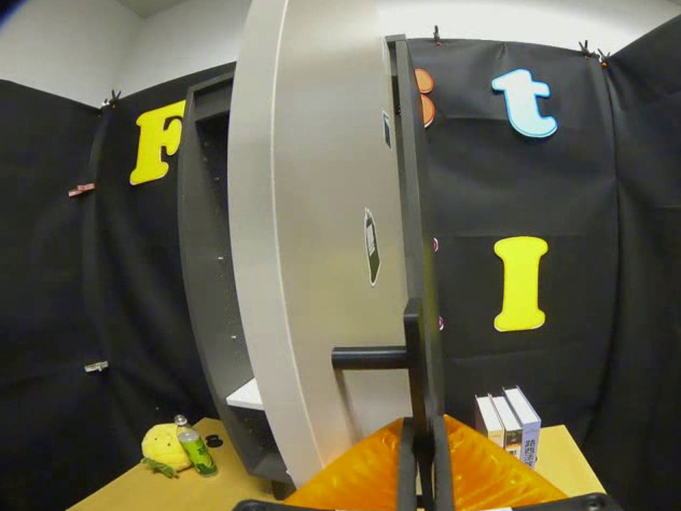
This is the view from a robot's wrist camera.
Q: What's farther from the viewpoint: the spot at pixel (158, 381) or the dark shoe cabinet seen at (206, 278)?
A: the spot at pixel (158, 381)
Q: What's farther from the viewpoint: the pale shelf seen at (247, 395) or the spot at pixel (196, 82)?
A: the spot at pixel (196, 82)
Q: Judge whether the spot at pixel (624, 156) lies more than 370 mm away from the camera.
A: yes
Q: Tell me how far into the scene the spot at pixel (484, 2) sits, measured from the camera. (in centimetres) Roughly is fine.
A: 79 cm
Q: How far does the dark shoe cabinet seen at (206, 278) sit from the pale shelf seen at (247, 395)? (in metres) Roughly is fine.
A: 0.25 m
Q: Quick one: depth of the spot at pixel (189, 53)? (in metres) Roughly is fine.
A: 1.04 m
